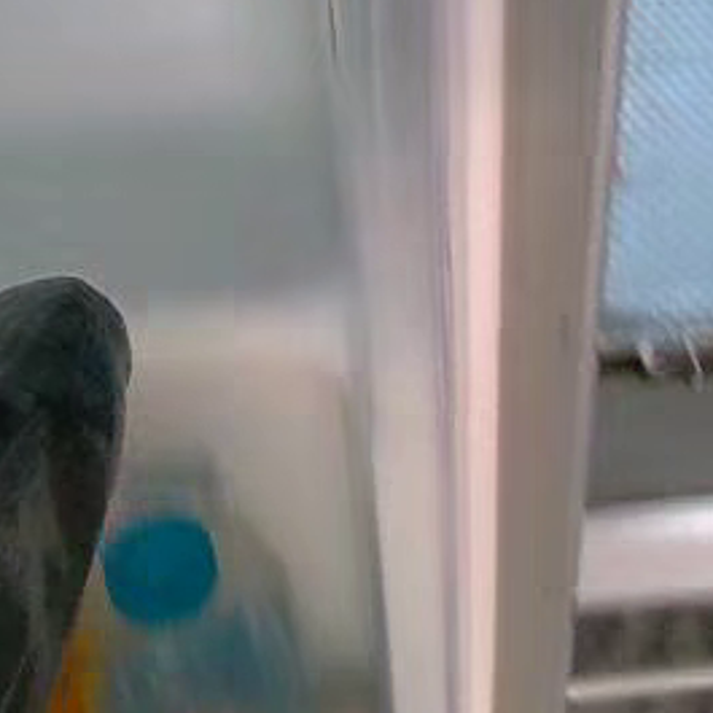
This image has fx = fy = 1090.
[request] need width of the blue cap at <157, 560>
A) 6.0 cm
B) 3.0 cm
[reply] B)
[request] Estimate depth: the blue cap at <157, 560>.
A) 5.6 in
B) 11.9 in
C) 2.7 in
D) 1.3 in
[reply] B)
